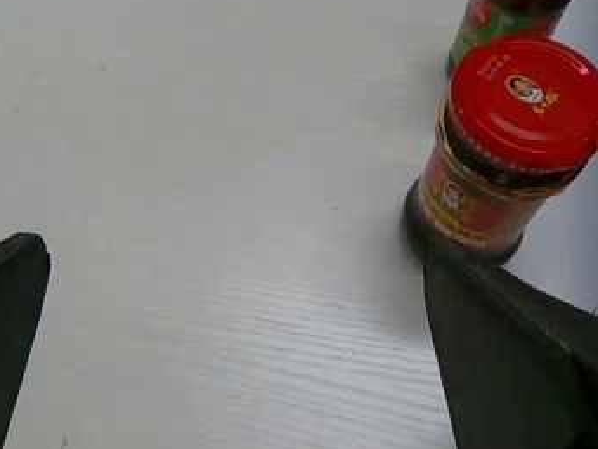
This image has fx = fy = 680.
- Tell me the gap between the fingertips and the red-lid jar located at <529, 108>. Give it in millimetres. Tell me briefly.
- About 173 millimeters straight-line.
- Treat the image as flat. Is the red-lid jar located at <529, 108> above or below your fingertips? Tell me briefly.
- The red-lid jar located at <529, 108> appears above the fingertips in the image.
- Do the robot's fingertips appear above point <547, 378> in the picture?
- Yes.
